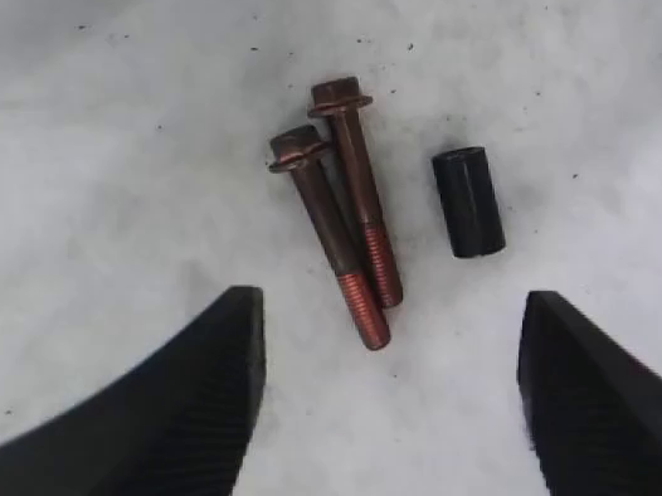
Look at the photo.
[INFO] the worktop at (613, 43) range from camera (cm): 22.7
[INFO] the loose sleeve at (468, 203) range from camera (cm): 19.9
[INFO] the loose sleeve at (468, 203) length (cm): 3.5
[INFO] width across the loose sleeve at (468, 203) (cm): 1.7
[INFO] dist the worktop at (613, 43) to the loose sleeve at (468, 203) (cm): 8.4
